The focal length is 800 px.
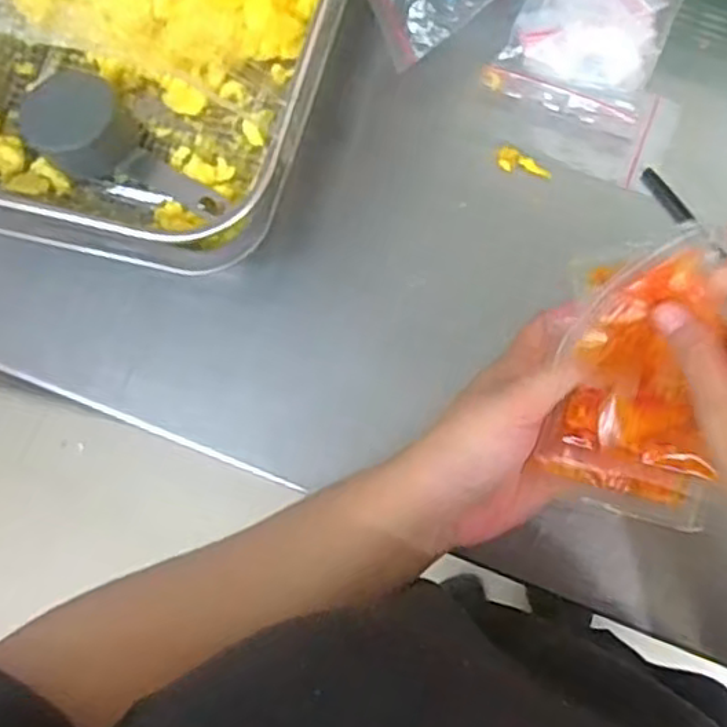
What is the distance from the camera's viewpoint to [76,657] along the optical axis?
37.0cm

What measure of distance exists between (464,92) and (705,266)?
25.2 cm

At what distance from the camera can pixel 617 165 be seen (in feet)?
1.53

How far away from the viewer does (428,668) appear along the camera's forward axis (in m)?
0.32

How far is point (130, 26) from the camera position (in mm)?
521

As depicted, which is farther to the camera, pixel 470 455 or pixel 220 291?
pixel 220 291

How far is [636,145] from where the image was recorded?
46.5 cm

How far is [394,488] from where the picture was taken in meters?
0.36

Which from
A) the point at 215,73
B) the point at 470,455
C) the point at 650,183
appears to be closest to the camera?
the point at 470,455

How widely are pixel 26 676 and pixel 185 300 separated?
23.0cm

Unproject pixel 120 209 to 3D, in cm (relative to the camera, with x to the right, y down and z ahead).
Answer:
(-13.9, -9.5, 52.3)

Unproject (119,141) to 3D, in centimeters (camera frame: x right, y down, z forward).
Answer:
(-13.9, -13.5, 51.5)

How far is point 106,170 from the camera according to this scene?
51.7 cm

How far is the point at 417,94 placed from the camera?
0.50 meters

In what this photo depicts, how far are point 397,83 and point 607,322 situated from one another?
10.42 inches

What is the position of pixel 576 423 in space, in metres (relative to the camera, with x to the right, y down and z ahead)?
(0.101, 0.028, 0.362)

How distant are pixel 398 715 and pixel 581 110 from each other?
1.136ft

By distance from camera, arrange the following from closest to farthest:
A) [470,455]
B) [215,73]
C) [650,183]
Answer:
1. [470,455]
2. [650,183]
3. [215,73]

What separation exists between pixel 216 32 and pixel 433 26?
5.10 inches

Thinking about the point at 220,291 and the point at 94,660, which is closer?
the point at 94,660

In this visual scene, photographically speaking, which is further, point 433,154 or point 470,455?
point 433,154

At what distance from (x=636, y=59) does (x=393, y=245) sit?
191 mm

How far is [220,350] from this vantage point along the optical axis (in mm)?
516
